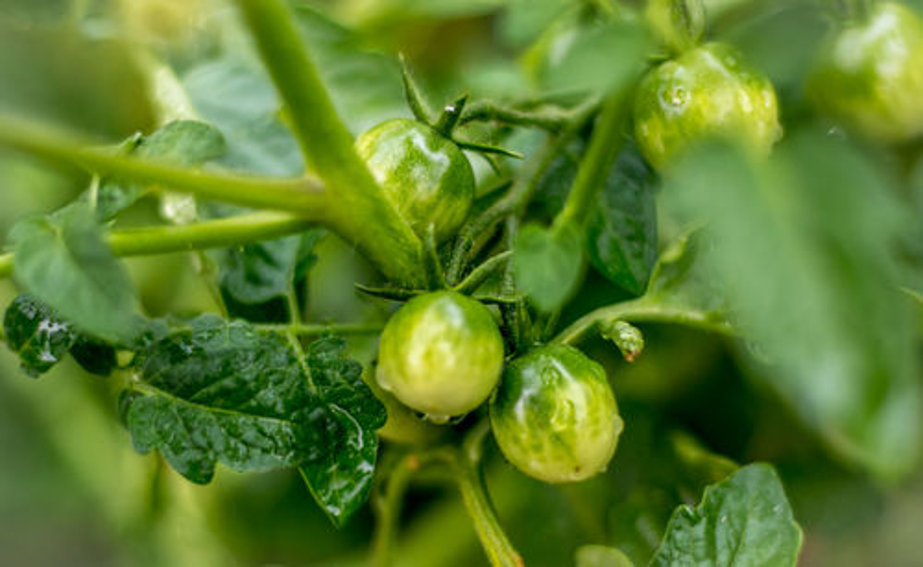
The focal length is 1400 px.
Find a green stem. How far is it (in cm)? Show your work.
Location: (643, 316)
Opposite edges: (554, 338), (726, 322)
Apparent size = sqrt((726 - 554)^2 + (338 - 322)^2) = 173 px
Physical size: about 3.4 cm
Depth = focal length * physical size / apparent size = 1400 * 3.4 / 173 = 27.5 cm
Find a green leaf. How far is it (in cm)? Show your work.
Location: (257, 409)
Opposite edges: (139, 375), (377, 446)
Apparent size = sqrt((377 - 139)^2 + (446 - 375)^2) = 248 px
Physical size: about 4.6 cm
Depth = focal length * physical size / apparent size = 1400 * 4.6 / 248 = 26.0 cm
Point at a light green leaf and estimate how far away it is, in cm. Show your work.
Location: (76, 274)
Opposite edges: (28, 218), (133, 338)
Apparent size = sqrt((133 - 28)^2 + (338 - 218)^2) = 159 px
Physical size: about 2.6 cm
Depth = focal length * physical size / apparent size = 1400 * 2.6 / 159 = 22.9 cm
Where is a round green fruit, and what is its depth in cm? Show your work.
Location: (704, 104)
Opposite edges: (635, 113), (774, 93)
Apparent size = sqrt((774 - 635)^2 + (113 - 93)^2) = 140 px
Physical size: about 2.5 cm
Depth = focal length * physical size / apparent size = 1400 * 2.5 / 140 = 25.0 cm
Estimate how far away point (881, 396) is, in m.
0.192
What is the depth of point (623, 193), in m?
0.283
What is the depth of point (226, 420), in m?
0.257
